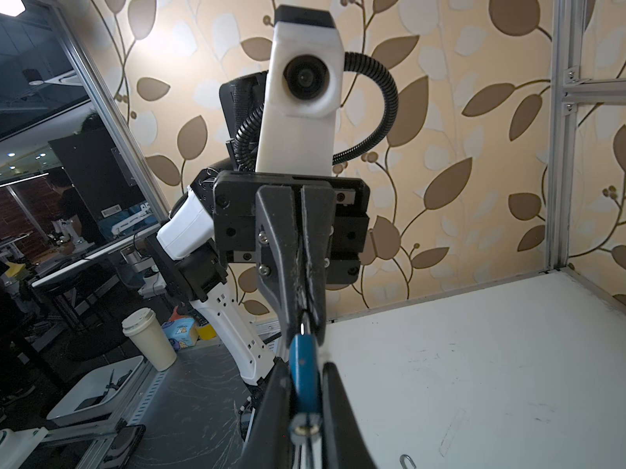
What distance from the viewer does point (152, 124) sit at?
671 mm

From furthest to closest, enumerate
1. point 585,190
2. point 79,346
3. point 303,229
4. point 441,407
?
point 79,346 > point 585,190 > point 441,407 > point 303,229

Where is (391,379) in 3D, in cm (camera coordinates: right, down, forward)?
(17.5, 30.7, 60.6)

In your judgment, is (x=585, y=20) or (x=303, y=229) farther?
(x=585, y=20)

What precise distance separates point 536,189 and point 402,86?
1.462 ft

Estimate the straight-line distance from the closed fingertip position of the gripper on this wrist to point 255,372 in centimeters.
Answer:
47.1

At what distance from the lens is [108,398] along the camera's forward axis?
112.3cm

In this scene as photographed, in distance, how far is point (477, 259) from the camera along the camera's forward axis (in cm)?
79.2

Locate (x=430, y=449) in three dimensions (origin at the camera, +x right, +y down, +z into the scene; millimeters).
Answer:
(207, 355, 476)

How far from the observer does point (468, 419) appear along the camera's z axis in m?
0.498

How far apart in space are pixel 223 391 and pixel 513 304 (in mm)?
779

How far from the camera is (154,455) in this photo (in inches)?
24.30

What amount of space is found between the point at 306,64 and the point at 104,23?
2.526ft

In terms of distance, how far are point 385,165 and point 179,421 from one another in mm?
813

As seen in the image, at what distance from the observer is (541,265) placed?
2.602 ft

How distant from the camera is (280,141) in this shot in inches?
6.01

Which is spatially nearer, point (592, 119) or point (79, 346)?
point (592, 119)

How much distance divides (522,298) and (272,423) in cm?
82.1

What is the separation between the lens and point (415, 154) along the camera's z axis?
2.219ft

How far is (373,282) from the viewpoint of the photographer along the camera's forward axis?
83.6cm

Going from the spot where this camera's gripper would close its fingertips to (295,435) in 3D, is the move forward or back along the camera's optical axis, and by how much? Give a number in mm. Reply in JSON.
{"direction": "back", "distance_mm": 20}

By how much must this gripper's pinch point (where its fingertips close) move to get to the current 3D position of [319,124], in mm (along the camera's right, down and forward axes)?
(7, -107, 52)

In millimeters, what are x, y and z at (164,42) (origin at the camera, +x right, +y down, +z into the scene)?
(-349, -422, 599)

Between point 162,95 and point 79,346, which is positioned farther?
point 79,346

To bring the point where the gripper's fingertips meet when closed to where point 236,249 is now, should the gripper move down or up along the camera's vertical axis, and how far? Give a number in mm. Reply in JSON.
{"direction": "up", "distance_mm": 39}

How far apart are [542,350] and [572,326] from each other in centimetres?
9.7

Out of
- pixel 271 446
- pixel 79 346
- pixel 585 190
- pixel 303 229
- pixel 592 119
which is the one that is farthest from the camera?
pixel 79 346
